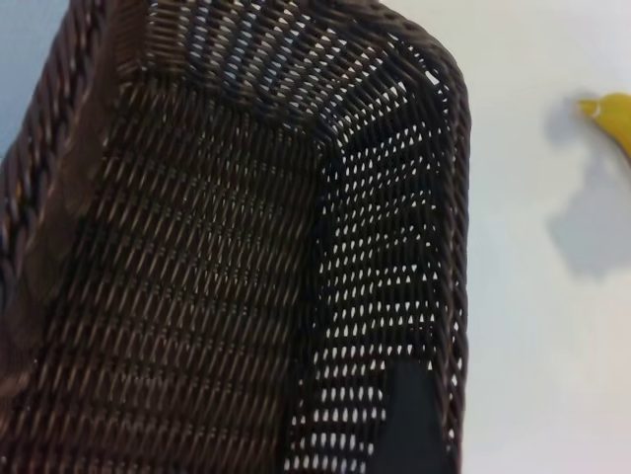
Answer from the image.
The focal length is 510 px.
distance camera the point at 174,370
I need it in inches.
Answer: That's 9.0 in.
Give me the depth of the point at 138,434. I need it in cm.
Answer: Its depth is about 21.7 cm.
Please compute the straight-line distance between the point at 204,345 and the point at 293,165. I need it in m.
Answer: About 0.106 m.
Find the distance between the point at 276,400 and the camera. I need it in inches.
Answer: It's roughly 9.9 in from the lens.
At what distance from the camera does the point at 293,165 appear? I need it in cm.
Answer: Somewhere near 28.2 cm.
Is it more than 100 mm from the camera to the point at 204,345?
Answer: Yes
